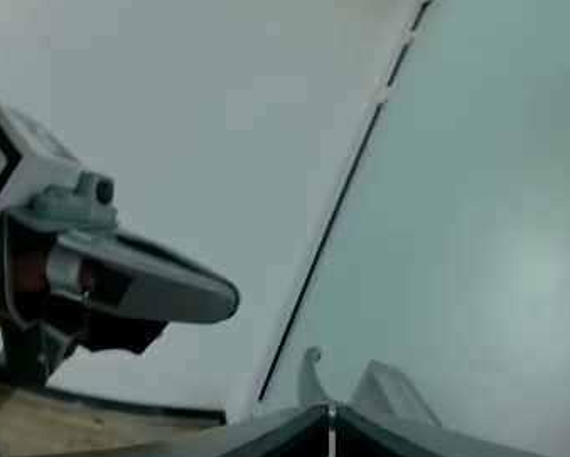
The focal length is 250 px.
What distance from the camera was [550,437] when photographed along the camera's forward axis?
0.142 m

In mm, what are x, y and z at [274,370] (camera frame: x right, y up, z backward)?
(-59, -539, -889)

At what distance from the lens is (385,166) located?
0.709 metres

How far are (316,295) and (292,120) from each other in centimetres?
61.0

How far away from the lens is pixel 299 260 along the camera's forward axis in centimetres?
94.6

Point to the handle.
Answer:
(387, 387)

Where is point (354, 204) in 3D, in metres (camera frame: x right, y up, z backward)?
(0.212, 0.077, -0.774)

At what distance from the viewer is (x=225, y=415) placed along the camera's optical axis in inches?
39.13

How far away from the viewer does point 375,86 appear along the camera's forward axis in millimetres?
898

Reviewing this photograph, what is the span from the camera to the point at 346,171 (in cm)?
88.0

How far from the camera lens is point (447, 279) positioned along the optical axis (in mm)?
398

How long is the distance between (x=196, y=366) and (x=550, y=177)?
3.967 feet

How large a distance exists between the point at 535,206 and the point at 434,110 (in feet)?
1.360

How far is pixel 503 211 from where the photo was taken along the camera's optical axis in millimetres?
345

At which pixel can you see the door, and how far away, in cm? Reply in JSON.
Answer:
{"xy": [537, 199], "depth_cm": 29.5}

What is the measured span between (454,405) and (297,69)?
3.523ft

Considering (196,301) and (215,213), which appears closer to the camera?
(196,301)

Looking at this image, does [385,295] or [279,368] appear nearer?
[385,295]

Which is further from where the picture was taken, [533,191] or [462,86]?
[462,86]
